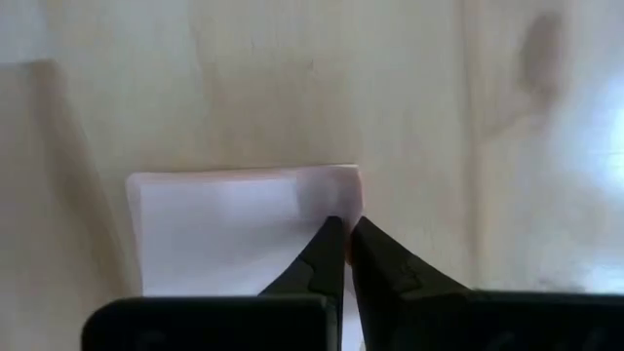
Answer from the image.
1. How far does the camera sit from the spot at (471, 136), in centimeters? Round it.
About 11 cm.
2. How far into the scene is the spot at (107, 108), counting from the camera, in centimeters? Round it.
Around 9 cm.
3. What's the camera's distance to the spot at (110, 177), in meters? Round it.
I'd estimate 0.10 m.
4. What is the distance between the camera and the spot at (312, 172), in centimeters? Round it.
About 10 cm from the camera.
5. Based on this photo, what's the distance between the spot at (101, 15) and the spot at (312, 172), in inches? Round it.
Close to 3 in.
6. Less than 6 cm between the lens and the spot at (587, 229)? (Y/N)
N
